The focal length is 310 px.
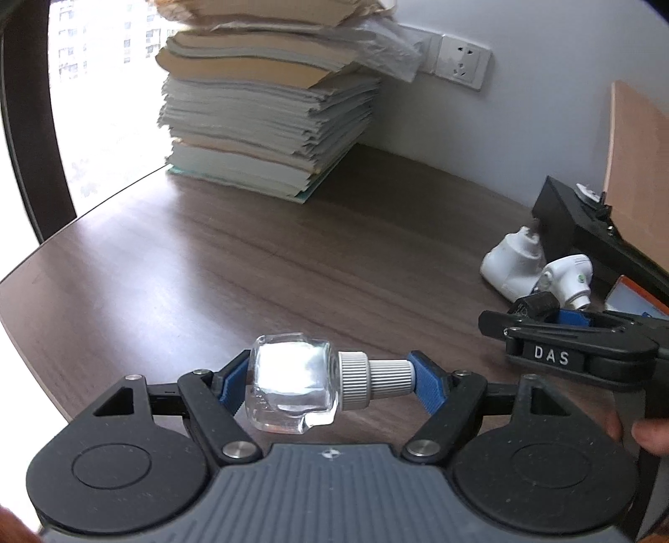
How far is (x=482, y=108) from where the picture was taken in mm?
423

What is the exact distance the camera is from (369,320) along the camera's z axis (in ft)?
0.797

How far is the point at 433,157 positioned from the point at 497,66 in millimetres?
215

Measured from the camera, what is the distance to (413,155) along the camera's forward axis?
528 millimetres

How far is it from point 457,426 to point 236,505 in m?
0.055

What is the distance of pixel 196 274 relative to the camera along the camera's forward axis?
9.84 inches

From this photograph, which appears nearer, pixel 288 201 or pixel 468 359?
pixel 468 359

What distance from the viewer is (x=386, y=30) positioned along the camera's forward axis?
0.656 feet

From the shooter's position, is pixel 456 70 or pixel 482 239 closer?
pixel 482 239

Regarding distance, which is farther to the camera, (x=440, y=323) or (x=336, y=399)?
(x=440, y=323)

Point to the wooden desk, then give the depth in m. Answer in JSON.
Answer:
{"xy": [251, 259], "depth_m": 0.271}

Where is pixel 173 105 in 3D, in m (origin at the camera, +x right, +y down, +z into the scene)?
(-0.191, -0.215, 0.290)

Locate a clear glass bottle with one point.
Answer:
(293, 386)

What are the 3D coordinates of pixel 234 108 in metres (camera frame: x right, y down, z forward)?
(-0.105, -0.187, 0.281)

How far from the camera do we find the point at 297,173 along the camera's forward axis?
326mm

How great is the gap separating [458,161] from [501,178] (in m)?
0.085

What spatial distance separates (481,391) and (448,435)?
0.095 ft

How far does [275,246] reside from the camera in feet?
0.950

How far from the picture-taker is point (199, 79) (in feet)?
0.856
